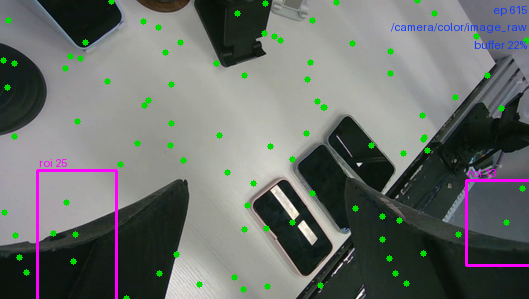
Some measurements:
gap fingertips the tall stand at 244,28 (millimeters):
289
